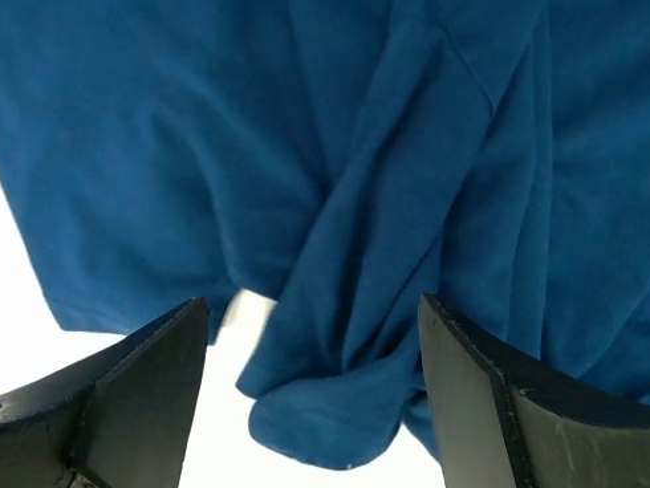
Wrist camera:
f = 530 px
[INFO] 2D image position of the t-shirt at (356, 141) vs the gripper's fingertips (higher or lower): Higher.
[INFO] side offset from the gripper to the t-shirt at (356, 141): 0.015 m to the right.
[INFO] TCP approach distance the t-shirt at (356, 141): 0.072 m.
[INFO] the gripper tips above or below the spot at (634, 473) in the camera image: Above.
